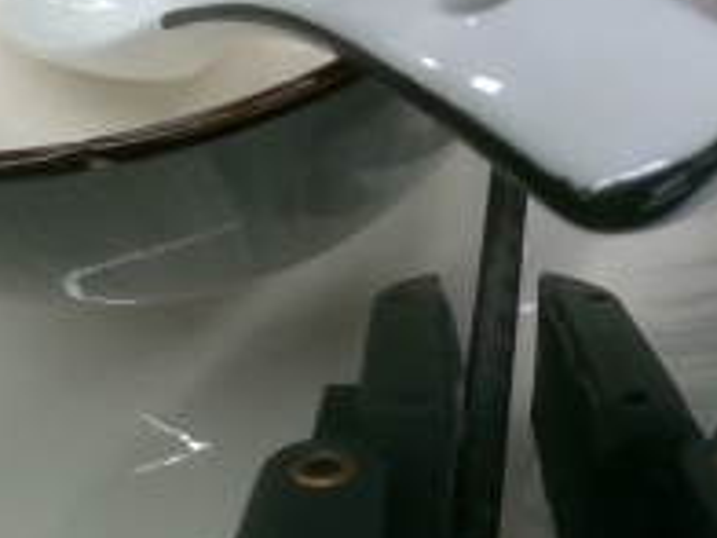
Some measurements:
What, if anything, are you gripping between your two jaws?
Your jaws don't look closed on anything, though a thin dark rod runs between them.
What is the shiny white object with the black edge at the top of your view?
It looks like a spoon with a wide handle.
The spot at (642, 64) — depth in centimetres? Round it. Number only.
5
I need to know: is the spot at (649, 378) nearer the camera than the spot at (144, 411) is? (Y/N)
Y.
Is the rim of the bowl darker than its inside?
Yes, the bowl has a dark brown rim and a pale cream inside.
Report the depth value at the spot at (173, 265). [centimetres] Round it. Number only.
8
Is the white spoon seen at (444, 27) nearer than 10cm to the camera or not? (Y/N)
Y.
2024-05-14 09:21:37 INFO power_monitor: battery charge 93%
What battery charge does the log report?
93%
